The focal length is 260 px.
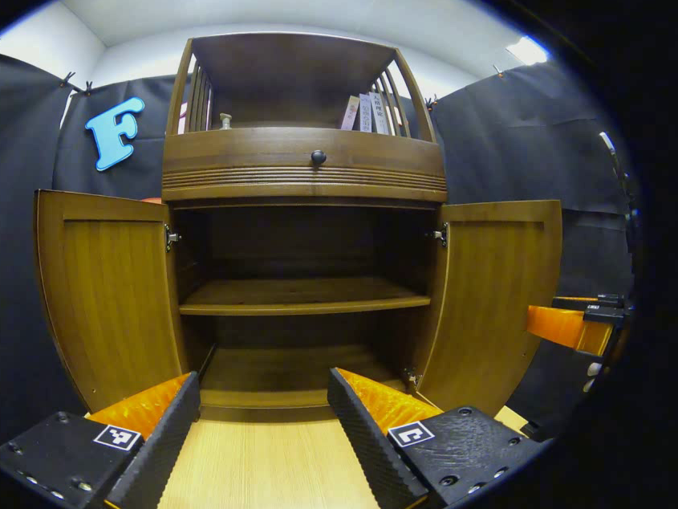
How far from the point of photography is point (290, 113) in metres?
0.722

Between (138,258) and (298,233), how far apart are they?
50.7 centimetres

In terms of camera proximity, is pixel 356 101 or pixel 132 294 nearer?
pixel 132 294

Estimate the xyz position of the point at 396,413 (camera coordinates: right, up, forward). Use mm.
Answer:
(32, -79, 94)

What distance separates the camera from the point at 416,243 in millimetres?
597

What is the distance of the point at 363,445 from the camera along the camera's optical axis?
0.269 feet

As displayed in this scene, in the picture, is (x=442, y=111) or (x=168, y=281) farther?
(x=442, y=111)

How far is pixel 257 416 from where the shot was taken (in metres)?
0.521

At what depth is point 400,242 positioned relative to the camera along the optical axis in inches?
26.51

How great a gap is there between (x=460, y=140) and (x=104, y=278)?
1.411 meters

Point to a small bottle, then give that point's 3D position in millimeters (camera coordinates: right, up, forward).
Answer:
[225, 120], at (-311, 475, 632)

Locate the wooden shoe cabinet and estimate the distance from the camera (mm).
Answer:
(302, 179), 414 mm

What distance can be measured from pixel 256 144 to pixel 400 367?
68.1cm

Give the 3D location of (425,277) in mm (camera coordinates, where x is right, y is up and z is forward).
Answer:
(199, -55, 557)

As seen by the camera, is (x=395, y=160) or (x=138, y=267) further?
(x=395, y=160)

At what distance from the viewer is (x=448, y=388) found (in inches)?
17.24

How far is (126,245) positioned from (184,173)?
0.603ft

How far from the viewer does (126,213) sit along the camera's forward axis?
0.243m

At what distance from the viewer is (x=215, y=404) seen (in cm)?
44.4
